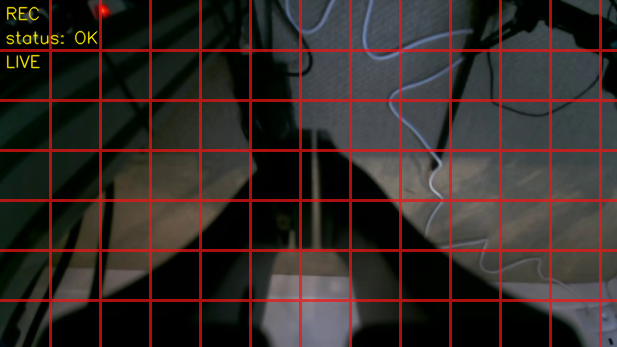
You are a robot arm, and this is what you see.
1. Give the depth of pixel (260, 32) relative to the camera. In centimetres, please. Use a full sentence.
The distance from the camera to pixel (260, 32) comes out to 54.4 centimetres.
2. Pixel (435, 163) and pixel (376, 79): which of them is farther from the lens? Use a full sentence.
Between pixel (435, 163) and pixel (376, 79), the greater distance from the camera belongs to pixel (435, 163).
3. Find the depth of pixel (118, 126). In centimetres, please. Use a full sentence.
The camera is separated from pixel (118, 126) by 17.0 centimetres.
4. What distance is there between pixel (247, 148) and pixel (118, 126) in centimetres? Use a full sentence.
In the real scene, pixel (247, 148) and pixel (118, 126) are separated by 58.1 centimetres, point to point.
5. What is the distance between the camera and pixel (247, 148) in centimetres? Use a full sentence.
The range from the camera to pixel (247, 148) is 74.7 centimetres.
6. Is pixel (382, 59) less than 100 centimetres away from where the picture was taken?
yes
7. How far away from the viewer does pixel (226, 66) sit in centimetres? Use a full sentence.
The z-distance from the camera to pixel (226, 66) is 60.6 centimetres.
